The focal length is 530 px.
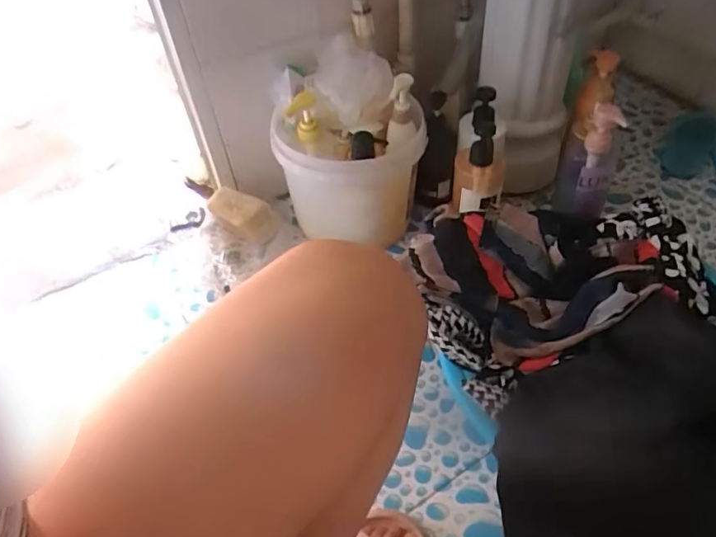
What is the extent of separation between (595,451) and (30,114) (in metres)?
1.582

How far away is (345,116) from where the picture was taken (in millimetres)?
775

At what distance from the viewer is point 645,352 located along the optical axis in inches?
20.97

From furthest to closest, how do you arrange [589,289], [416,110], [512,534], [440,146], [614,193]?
[614,193]
[440,146]
[416,110]
[589,289]
[512,534]

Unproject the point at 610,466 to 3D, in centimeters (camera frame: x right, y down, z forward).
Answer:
(24.8, 19.5, 49.9)

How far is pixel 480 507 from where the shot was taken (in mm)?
642

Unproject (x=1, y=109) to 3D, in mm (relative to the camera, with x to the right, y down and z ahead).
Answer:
(-927, -417, 1487)

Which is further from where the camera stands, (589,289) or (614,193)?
(614,193)

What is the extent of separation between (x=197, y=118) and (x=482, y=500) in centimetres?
68.0

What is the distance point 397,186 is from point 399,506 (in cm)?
44.0

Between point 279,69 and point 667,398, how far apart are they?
648 millimetres

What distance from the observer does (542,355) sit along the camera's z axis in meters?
0.611

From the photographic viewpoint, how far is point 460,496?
650 mm

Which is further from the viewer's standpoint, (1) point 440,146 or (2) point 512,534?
(1) point 440,146

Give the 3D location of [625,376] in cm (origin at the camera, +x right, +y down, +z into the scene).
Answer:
(28.0, 11.3, 53.0)

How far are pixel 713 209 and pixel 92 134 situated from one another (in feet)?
4.844

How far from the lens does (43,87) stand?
5.171ft

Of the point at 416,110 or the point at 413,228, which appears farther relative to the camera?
the point at 413,228

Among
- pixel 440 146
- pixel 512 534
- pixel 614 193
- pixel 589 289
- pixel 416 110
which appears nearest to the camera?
pixel 512 534

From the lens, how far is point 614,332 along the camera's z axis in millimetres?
558

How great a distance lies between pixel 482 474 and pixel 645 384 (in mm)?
244

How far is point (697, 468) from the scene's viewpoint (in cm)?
46.1

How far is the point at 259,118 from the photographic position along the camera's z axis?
0.881 metres
